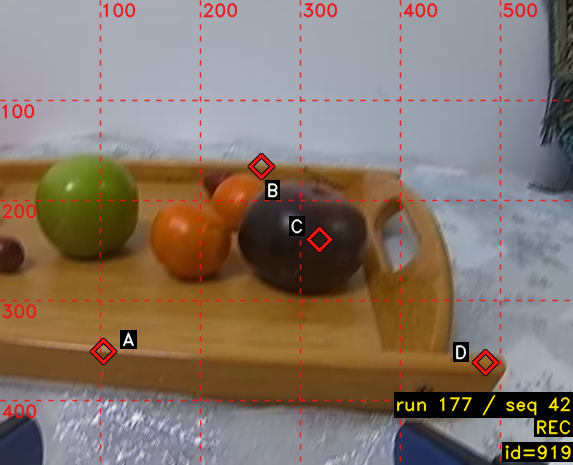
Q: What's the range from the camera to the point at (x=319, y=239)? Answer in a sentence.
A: Looking through the camera, the point at (x=319, y=239) is about 267 millimeters away.
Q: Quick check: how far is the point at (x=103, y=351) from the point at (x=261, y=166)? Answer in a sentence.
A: distance from the point at (x=103, y=351) to the point at (x=261, y=166) is roughly 253 millimeters
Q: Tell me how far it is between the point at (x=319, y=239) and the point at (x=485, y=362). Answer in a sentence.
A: The real-world distance between the point at (x=319, y=239) and the point at (x=485, y=362) is approximately 99 millimeters.
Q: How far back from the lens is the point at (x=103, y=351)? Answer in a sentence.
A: The point at (x=103, y=351) appears at a camera distance of 199 millimeters.
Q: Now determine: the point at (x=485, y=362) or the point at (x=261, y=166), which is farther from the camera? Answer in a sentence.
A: Of the pair the point at (x=485, y=362) and the point at (x=261, y=166), the one farther out is the point at (x=261, y=166).
